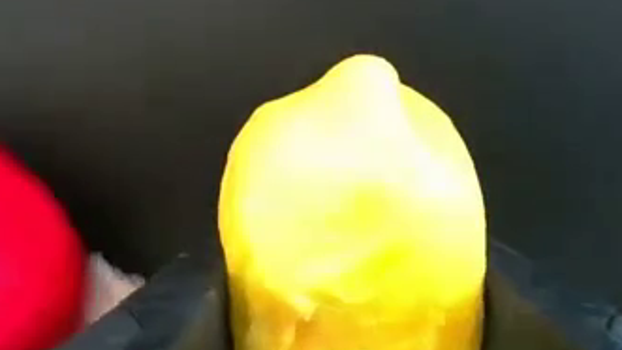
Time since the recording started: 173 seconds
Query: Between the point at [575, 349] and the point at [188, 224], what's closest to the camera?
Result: point at [575, 349]
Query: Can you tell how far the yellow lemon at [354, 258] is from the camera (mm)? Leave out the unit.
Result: 82
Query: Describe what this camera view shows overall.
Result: A yellow, rounded object with a small bump at its top sits between dark gripper fingers. Part of a red, rounded object is visible at the left edge, and the background is dark and plain.
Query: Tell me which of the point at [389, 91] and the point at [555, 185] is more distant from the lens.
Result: point at [555, 185]
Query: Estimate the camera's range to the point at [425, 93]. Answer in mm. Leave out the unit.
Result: 128
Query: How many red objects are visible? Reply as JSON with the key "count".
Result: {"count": 1}
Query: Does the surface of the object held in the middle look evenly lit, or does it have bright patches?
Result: It has bright, washed-out patches, with a darker tone toward the bottom.
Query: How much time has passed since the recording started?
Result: 173 seconds
